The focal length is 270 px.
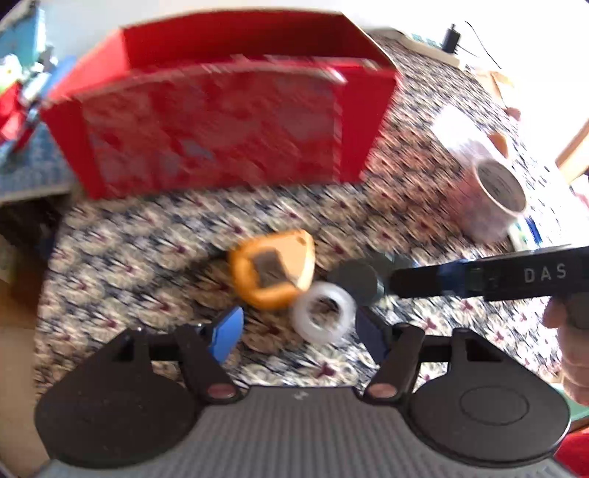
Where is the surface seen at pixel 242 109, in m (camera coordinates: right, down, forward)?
(-0.043, -0.094, 0.172)

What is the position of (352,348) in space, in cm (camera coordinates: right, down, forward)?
(3.6, 7.7, 18.9)

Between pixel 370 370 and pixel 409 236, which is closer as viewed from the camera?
pixel 370 370

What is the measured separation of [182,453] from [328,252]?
0.197m

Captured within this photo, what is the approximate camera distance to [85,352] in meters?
0.156

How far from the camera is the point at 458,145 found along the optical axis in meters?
0.310

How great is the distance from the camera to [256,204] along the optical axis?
24.1cm

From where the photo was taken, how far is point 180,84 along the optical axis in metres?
0.142

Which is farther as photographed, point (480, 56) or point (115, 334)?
point (480, 56)

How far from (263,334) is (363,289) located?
0.080 meters

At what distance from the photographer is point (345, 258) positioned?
226 millimetres

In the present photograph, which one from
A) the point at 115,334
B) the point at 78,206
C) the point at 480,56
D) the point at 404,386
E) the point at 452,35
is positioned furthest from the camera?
the point at 480,56

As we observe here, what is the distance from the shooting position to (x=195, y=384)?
6.1 centimetres

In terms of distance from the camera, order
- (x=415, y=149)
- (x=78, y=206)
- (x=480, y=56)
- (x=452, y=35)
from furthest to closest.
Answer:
(x=480, y=56)
(x=452, y=35)
(x=415, y=149)
(x=78, y=206)

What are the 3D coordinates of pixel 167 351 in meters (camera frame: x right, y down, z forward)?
(-0.047, 0.037, 0.081)

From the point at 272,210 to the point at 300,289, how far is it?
84mm

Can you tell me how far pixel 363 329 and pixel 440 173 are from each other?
0.254 meters

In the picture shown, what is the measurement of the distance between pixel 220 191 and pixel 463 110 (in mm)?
441

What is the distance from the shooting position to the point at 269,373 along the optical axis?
17.5 cm

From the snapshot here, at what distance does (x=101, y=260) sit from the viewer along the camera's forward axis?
195 mm

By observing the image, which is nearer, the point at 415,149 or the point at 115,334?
the point at 115,334

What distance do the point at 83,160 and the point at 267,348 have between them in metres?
0.223

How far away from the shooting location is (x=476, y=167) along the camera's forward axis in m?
0.228
